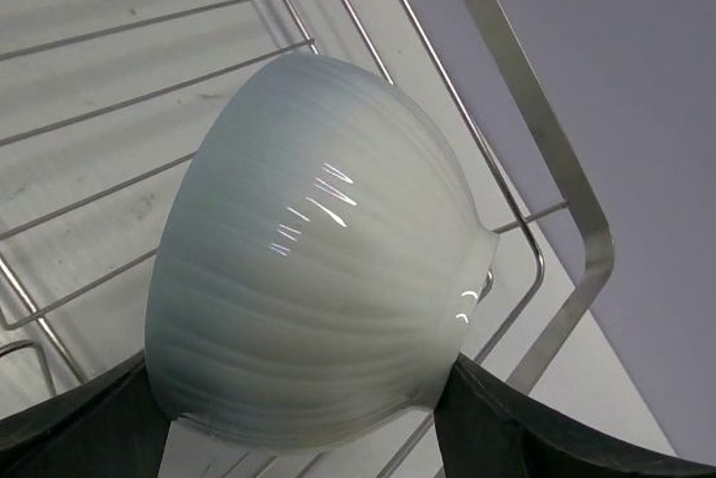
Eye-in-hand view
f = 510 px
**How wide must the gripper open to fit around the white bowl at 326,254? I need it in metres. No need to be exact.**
0.07 metres

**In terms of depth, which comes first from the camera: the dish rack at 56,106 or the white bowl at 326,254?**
The white bowl

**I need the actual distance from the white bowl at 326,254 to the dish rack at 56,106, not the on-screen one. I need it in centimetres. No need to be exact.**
18 centimetres

